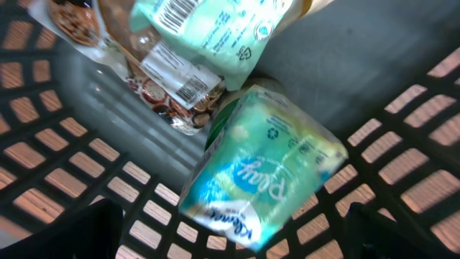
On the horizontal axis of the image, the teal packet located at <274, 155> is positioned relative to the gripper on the right.
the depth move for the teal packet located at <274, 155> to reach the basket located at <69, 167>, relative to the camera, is farther
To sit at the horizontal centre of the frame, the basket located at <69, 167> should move right.
